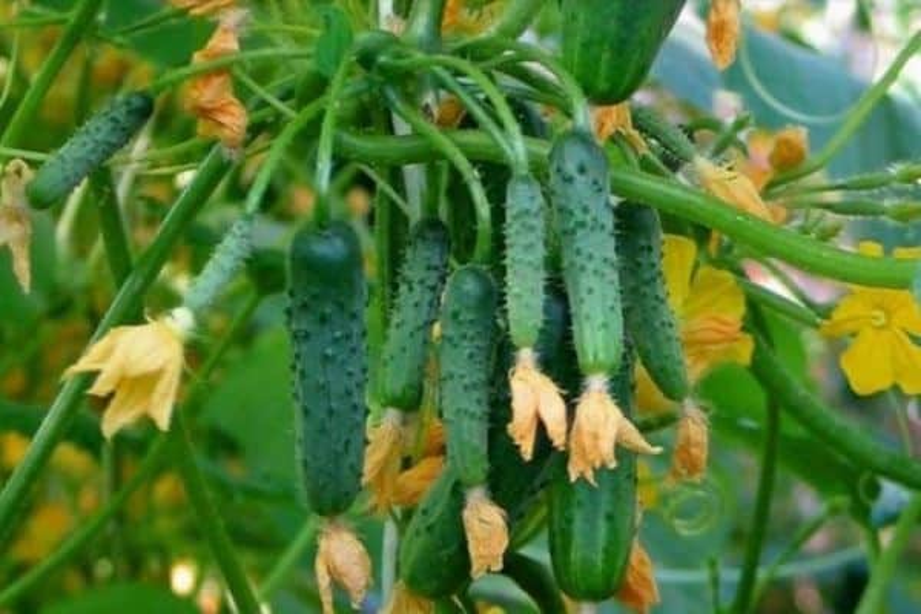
<question>Is the bumpy cucumber located at (329, 364)'s width bigger than 1 cm?</question>
<answer>yes</answer>
<question>For real, which is bigger: the yellow flower located at (699, 316) or the bumpy cucumber located at (329, 364)?</question>
<answer>the bumpy cucumber</answer>
<question>what's the real distance the green vine stem located at (458, 163) to the leaf located at (332, 40)</question>
<answer>7.8 cm</answer>
<question>What length does the wilted flower located at (138, 370) have?</question>
<answer>4.6 cm</answer>
<question>Tell which of the green vine stem located at (458, 163) and the dried orange flower located at (534, 406) is physically bigger.</question>
<answer>the green vine stem</answer>
